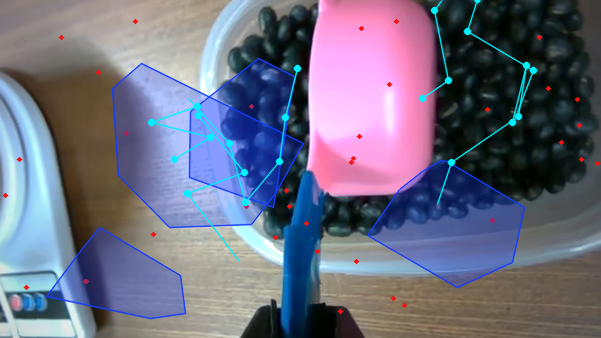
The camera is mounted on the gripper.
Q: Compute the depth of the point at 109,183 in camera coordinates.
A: approx. 0.283 m
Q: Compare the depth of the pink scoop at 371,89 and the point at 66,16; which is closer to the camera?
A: the pink scoop at 371,89
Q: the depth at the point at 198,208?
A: approx. 0.258 m
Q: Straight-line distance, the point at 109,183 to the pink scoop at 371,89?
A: approx. 0.226 m
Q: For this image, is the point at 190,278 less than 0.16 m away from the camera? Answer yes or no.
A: no
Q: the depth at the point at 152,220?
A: approx. 0.272 m
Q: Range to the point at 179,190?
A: approx. 0.262 m
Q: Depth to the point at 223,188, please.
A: approx. 0.165 m
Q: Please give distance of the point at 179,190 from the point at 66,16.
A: approx. 0.151 m
